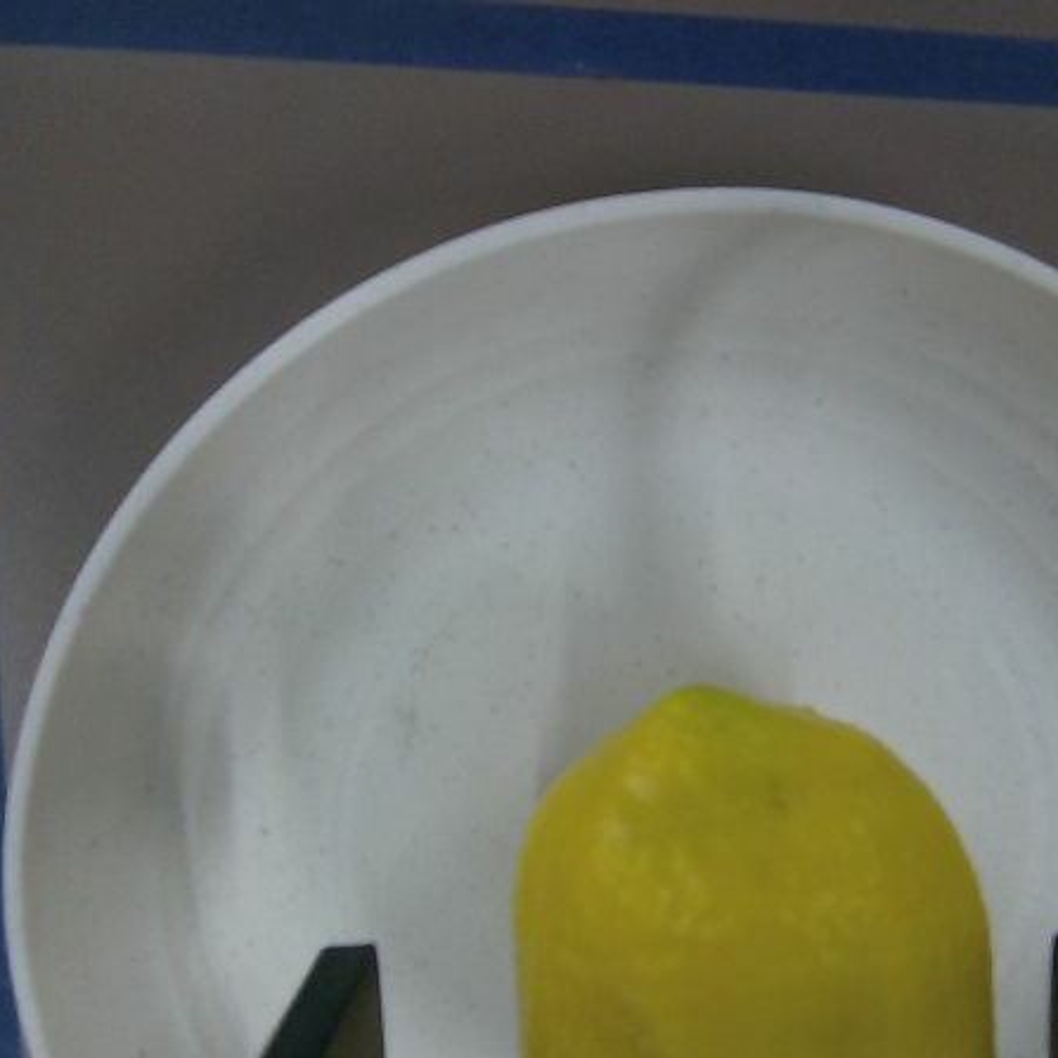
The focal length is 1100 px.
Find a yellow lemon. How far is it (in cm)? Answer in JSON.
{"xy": [756, 945], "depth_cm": 12.0}
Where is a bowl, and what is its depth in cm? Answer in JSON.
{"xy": [829, 455], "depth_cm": 17.0}
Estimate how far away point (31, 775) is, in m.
0.146
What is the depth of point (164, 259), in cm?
16.4
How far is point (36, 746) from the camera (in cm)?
14.6
